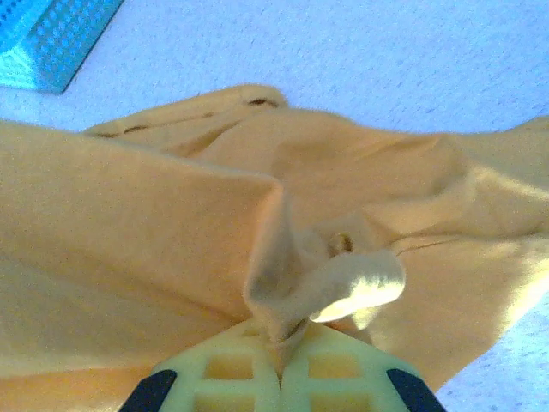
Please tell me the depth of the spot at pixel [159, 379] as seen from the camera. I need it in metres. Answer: About 0.060 metres from the camera.
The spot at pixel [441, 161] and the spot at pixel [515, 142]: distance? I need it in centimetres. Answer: About 6.7 centimetres, straight-line.
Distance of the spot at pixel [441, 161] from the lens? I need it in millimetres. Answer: It's about 300 millimetres away.
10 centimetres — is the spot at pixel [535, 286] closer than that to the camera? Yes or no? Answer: no
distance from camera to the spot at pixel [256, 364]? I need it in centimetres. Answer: It's 6.7 centimetres away.
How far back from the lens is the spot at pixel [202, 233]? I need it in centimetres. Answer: Roughly 13.4 centimetres.
